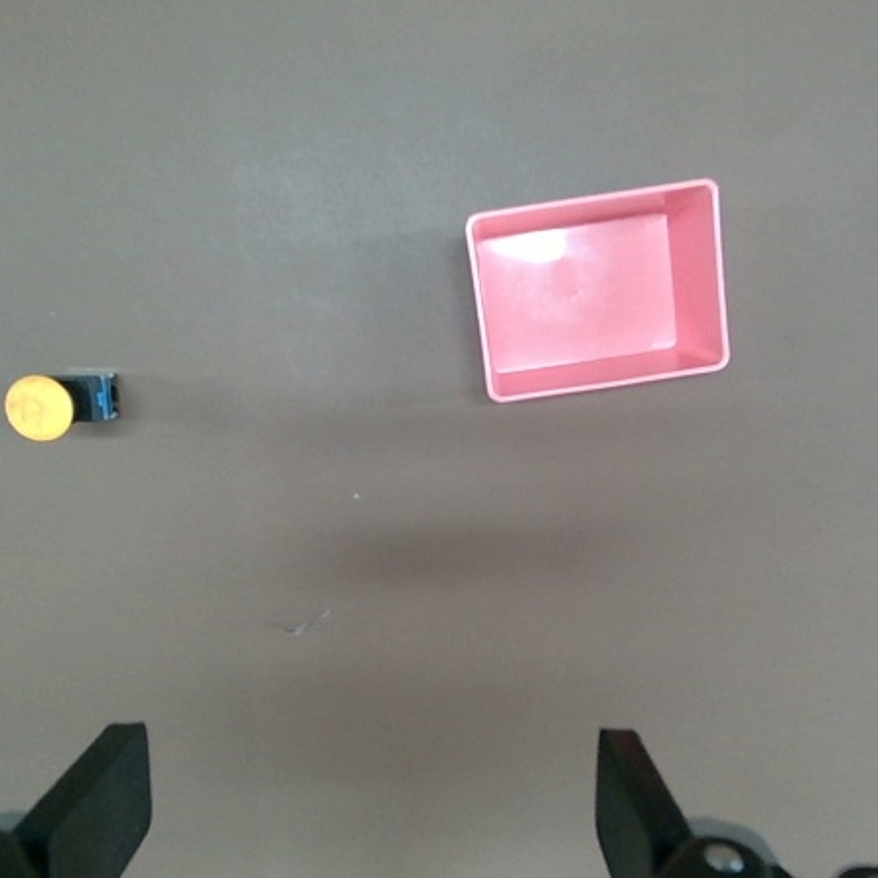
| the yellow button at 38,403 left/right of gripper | left |
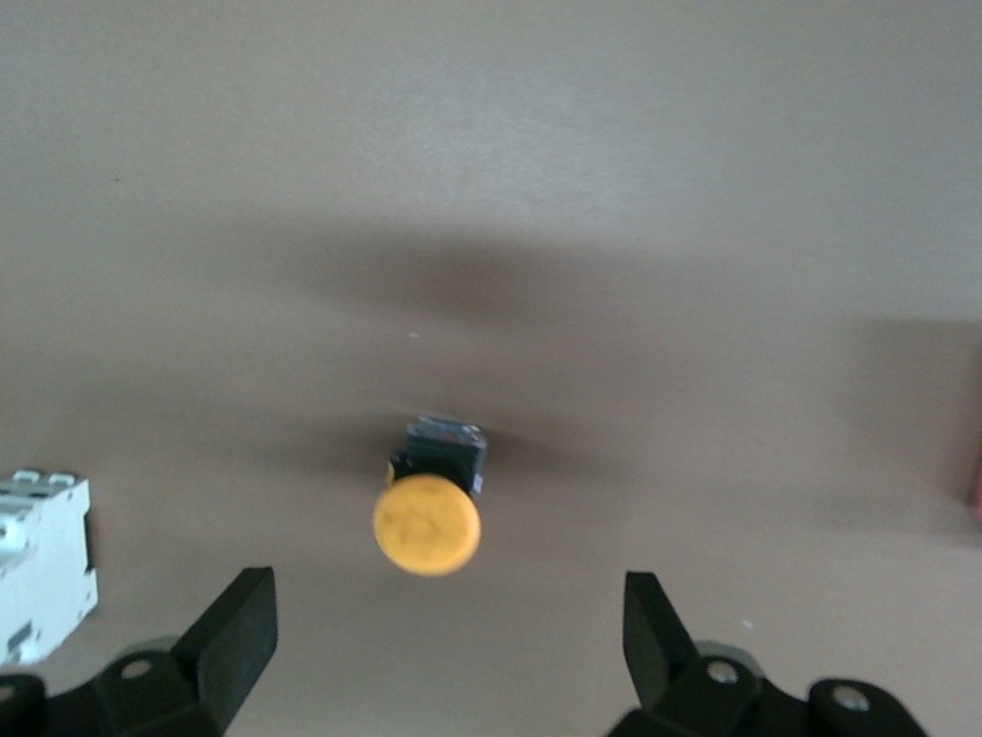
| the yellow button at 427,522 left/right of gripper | left |
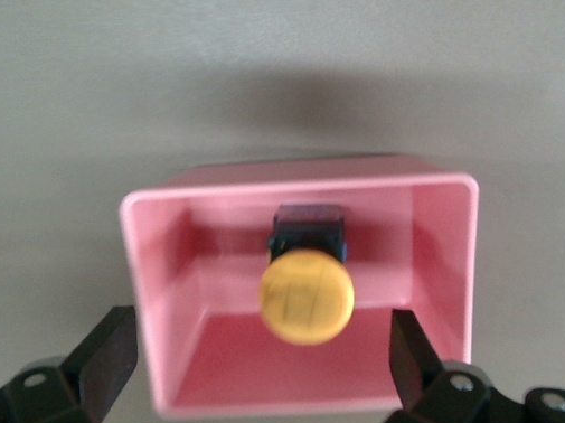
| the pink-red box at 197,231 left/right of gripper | left |
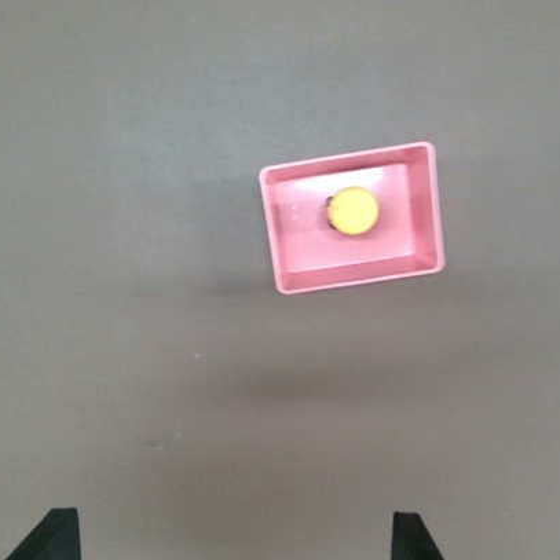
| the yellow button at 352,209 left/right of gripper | right |
